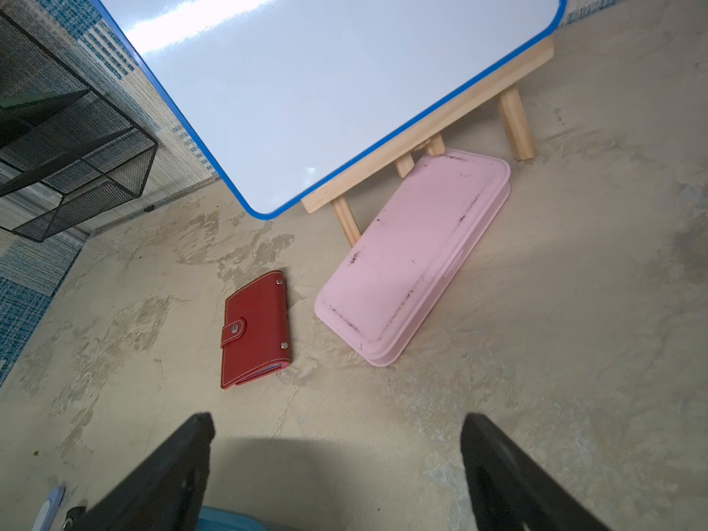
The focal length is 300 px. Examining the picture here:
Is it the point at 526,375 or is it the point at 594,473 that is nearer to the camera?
the point at 594,473

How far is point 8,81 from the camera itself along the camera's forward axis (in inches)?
17.31

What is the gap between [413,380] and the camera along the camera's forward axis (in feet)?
0.792

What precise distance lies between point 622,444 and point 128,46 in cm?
40.9

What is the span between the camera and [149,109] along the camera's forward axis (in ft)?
1.607

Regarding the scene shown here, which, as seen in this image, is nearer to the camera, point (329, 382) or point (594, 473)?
point (594, 473)

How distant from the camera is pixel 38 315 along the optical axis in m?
0.638

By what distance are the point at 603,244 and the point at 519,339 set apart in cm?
9.3

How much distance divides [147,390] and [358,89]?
1.317ft

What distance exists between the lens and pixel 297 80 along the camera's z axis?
0.234 metres

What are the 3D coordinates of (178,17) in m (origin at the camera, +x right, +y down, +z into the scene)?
(-0.129, -0.169, 0.209)

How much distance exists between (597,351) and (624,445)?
0.166 feet

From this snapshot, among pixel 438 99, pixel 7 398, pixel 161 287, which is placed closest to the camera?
pixel 438 99

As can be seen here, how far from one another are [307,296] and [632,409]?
0.261m

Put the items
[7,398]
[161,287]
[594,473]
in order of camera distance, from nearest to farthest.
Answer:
[594,473] < [161,287] < [7,398]

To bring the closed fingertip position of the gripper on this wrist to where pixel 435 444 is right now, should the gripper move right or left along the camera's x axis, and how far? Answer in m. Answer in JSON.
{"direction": "right", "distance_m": 0.062}

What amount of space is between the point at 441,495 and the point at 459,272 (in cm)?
15.5

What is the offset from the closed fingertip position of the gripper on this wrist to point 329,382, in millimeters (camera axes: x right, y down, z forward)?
(-18, 48, 173)

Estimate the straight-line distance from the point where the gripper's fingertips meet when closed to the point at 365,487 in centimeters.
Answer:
16.0

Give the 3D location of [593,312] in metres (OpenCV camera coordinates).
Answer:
(0.164, 0.030, 0.216)

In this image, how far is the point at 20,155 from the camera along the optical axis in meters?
0.537

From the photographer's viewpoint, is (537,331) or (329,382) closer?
(537,331)

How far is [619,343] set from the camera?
0.203 meters

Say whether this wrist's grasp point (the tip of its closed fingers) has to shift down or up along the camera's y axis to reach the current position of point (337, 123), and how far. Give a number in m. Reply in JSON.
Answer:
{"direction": "up", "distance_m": 0.161}

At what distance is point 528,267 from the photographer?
248 millimetres

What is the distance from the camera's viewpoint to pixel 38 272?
0.643 metres

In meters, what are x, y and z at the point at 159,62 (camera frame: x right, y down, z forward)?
(-0.150, -0.146, 0.219)
